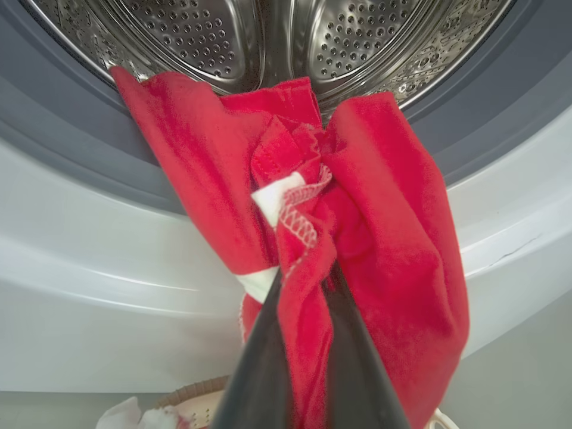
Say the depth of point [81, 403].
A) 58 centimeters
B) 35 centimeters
B

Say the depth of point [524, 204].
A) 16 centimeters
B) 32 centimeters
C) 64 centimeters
A

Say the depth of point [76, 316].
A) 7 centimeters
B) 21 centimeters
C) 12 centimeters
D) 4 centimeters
B

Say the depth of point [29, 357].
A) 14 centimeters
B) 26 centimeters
B

